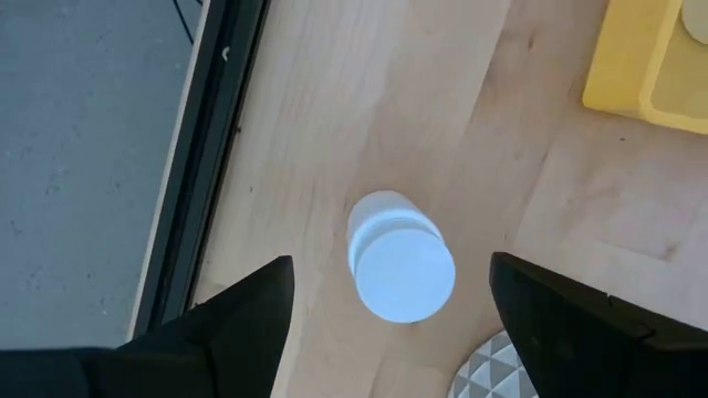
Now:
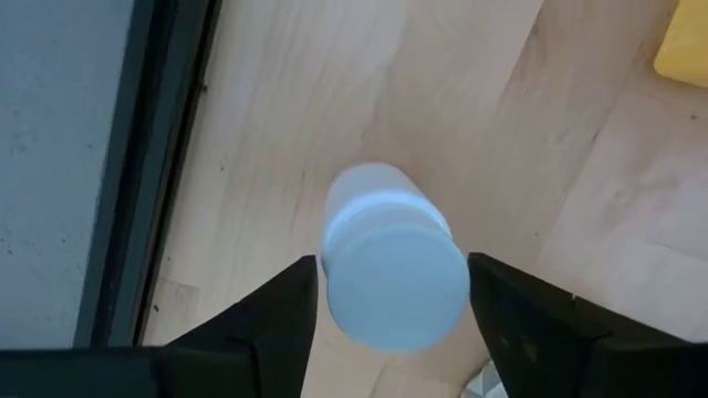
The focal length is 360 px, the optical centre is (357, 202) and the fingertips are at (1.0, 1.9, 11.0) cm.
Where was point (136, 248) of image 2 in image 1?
[186, 251]
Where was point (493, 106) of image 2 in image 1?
[461, 135]
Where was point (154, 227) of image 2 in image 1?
[199, 238]
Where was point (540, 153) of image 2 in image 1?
[502, 169]
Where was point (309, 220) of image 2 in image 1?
[318, 228]
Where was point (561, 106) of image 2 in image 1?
[515, 133]
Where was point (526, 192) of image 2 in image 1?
[494, 201]
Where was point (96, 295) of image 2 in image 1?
[153, 292]
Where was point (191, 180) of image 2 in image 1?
[227, 201]
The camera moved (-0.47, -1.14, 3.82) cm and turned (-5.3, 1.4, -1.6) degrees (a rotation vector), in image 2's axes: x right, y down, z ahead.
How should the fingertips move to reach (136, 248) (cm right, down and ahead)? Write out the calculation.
Match in image 1: (186, 251)
Lens distortion: small
Corrected for the turn = (186, 251) rotated by (5.3, -1.4, 1.6) degrees = (176, 213)
Parallax in x = 176 - 136 = 40 px
Pixels from centre = 176 - 357 = -181 px
Depth = (focal length × move right - pixels from centre × move ahead) / parallax = (360 × (-0.47) - (-181) × 3.82) / 40 = (-169.2 - (-691.42)) / 40 = 522.22 / 40 = 13.1 cm
Right of the camera = (x - centre x) × depth / focal length = (136 - 357) × 13.1 / 360 = -8.0 cm
Down from the camera = (y - centre y) × depth / focal length = (248 - 202) × 13.1 / 360 = 1.7 cm
From the fingertips = (right, down, depth) - fingertips = (-8.0, 1.7, 13.1) - (1.0, 1.9, 11.0) = (-9.0, -0.2, 2.1) cm
If I closed now, would that point be between the fingertips? no
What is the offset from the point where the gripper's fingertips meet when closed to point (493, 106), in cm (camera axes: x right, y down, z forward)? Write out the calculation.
Match in image 1: (461, 135)
Lens distortion: small
Corrected for the turn = (461, 135) rotated by (5.3, -1.4, 1.6) degrees = (456, 103)
Parallax in x = 456 - 493 = -37 px
Pixels from centre = 456 - 357 = 99 px
Depth = (focal length × move right - pixels from centre × move ahead) / parallax = (360 × (-0.47) - 99 × 3.82) / (-37) = (-169.2 - 378.18) / (-37) = -547.38 / (-37) = 14.8 cm
Right of the camera = (x - centre x) × depth / focal length = (493 - 357) × 14.8 / 360 = 5.6 cm
Down from the camera = (y - centre y) × depth / focal length = (106 - 202) × 14.8 / 360 = -3.9 cm
From the fingertips = (right, down, depth) - fingertips = (5.6, -3.9, 14.8) - (1.0, 1.9, 11.0) = (4.6, -5.8, 3.8) cm
If I closed now, would that point be between the fingertips? no
